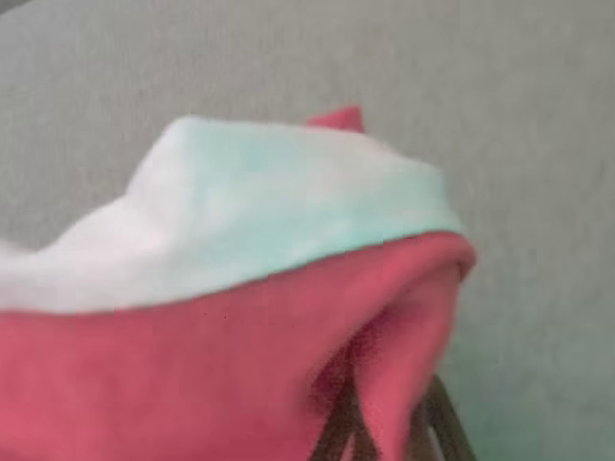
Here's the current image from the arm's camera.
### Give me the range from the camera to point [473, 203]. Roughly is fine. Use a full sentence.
Point [473, 203] sits 207 mm from the camera.

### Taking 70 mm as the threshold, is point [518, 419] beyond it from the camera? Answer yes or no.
yes

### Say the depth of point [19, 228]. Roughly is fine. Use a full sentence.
Seen from the camera, point [19, 228] lies at a depth of 257 mm.

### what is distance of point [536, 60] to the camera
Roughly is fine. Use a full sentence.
Measured from the camera, point [536, 60] is 234 mm away.

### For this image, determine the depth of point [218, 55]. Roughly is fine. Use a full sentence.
The camera is separated from point [218, 55] by 283 mm.

